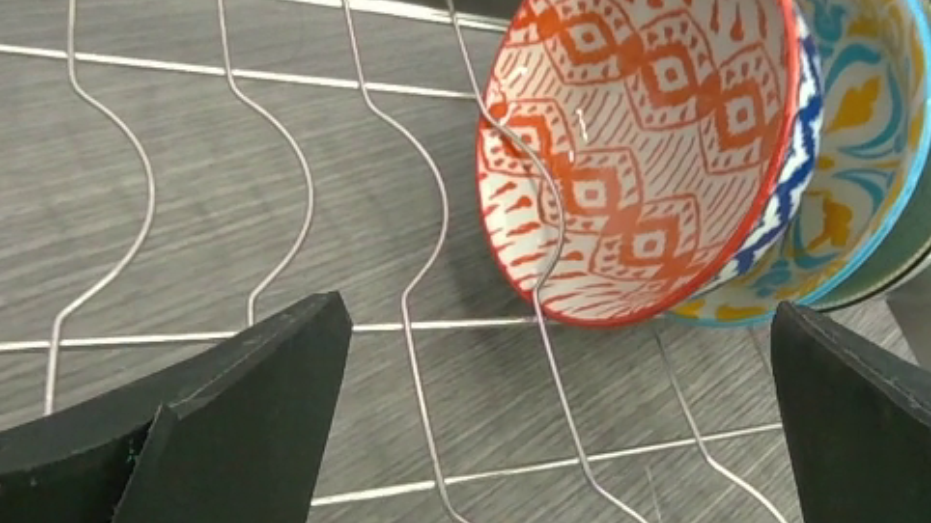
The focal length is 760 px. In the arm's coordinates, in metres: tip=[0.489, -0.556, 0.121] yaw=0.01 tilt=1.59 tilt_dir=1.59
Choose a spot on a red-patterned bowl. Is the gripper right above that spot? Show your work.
Red-patterned bowl: at (648, 70)
Where the gripper would land: (411, 493)
Offset right in the picture ≈ 0.036 m
Offset up in the picture ≈ 0.117 m
Picture right, in the arm's axes = (cos(yaw), sin(yaw)) = (cos(0.01), sin(0.01)) = (1.000, 0.010)
Picture up, in the arm's axes = (-sin(yaw), cos(yaw)) = (-0.010, 1.000)
Move = offset right · picture right + offset up · picture up = 0.036 · (1.000, 0.010) + 0.117 · (-0.010, 1.000) = (0.035, 0.117) m
Target = tip + move = (0.489, -0.556) + (0.035, 0.117) = (0.524, -0.439) m
Length of the move = √(0.035² + 0.117²) = 0.122 m
Lined up (within 0.02 m)? 0.122 ≥ 0.02, so no
